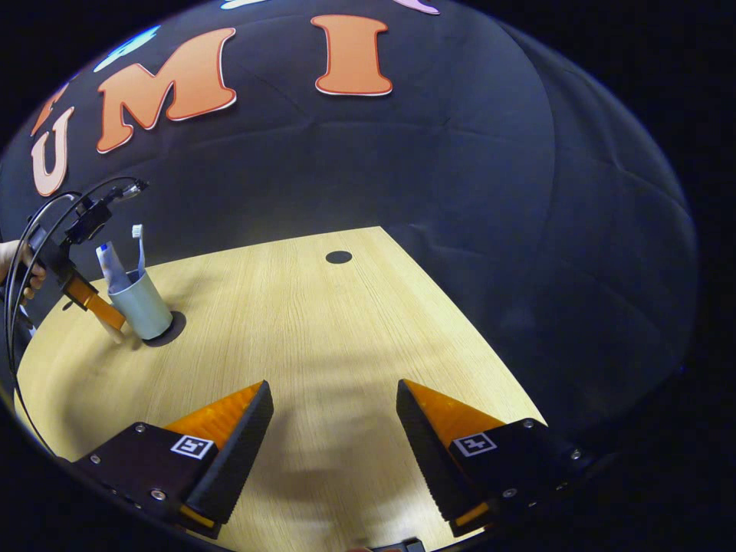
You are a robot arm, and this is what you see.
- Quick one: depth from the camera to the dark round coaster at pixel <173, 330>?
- Roughly 0.304 meters
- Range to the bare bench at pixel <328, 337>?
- Roughly 0.309 meters
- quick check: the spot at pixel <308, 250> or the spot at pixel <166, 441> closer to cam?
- The spot at pixel <166, 441>
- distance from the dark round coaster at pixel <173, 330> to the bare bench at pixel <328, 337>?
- Roughly 0.267 meters
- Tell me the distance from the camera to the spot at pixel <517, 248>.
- Roughly 0.583 meters
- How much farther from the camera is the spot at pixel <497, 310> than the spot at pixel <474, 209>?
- Roughly 0.111 meters
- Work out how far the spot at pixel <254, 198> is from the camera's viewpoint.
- Roughly 0.479 meters
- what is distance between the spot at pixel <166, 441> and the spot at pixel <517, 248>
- Roughly 0.741 meters
